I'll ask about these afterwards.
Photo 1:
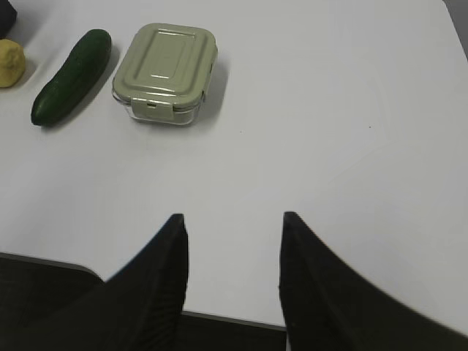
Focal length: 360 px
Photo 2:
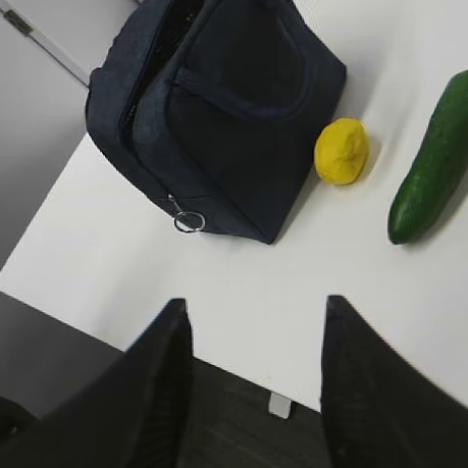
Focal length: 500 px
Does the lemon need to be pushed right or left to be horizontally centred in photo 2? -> Left
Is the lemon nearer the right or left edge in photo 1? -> Left
